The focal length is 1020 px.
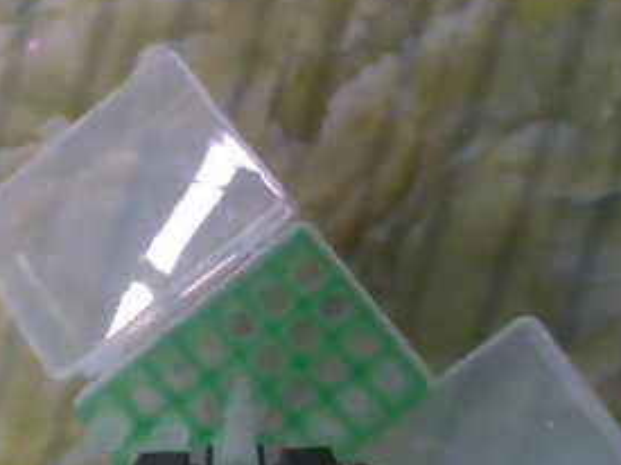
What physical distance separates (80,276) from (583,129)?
27.4cm

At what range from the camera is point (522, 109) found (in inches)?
20.97

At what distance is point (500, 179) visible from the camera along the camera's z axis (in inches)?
21.17

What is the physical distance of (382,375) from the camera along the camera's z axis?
41.4 cm

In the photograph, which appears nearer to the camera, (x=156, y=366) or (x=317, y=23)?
(x=156, y=366)

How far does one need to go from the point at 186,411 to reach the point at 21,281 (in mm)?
171

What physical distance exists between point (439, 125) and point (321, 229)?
82 mm

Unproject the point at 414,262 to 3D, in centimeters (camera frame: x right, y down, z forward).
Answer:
(5.5, 1.6, 54.4)

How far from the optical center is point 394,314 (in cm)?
54.8

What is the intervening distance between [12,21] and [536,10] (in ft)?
0.892

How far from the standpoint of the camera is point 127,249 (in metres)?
0.539

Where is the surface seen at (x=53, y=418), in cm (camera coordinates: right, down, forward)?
(-14.0, 10.1, 55.4)

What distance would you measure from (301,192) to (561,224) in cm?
13.6

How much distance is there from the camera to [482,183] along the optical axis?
0.538 metres

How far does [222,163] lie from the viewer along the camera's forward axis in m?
0.529

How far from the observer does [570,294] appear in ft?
1.792

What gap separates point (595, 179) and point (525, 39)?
8.1 centimetres

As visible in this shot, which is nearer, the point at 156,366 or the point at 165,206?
the point at 156,366

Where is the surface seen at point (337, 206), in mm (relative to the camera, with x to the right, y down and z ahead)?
(14, -14, 539)

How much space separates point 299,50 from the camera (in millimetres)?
528

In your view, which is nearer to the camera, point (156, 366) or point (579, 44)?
point (156, 366)
